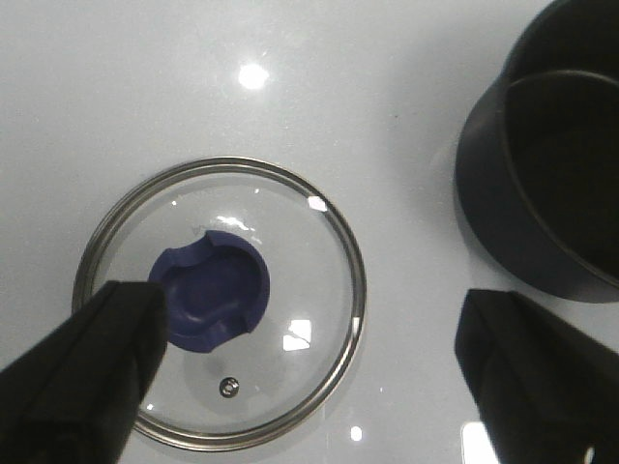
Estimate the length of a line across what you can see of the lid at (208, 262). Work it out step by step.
Real size: about 16.9 cm
Edges: (162, 173), (293, 425)
Size in pixels = sqrt((293 - 162)^2 + (425 - 173)^2) = 284 px
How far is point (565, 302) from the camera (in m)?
0.294
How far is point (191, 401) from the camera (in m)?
0.277
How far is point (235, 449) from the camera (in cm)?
26.6
